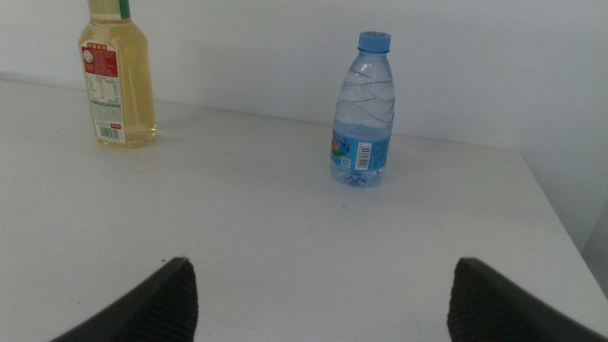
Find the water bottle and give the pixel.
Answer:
(362, 112)

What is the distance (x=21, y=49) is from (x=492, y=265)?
2.440 ft

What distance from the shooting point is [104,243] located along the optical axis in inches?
14.89

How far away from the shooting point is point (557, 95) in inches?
22.75

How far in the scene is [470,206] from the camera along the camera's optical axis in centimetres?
48.4

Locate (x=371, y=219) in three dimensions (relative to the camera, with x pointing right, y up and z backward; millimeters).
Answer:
(70, -51, -444)

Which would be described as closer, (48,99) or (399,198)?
(399,198)

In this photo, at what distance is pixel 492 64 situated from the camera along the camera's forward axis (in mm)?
573

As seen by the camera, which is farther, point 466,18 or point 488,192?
point 466,18

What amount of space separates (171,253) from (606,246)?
609 millimetres

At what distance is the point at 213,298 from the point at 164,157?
24.6 cm

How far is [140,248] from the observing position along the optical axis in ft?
1.233

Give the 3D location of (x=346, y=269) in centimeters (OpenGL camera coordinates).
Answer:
(3.7, -8.5, -37.4)

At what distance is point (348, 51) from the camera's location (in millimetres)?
598

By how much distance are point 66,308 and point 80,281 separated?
0.028m

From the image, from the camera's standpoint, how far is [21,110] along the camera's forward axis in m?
0.604

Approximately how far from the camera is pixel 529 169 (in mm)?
582

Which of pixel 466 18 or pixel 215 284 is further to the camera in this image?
pixel 466 18
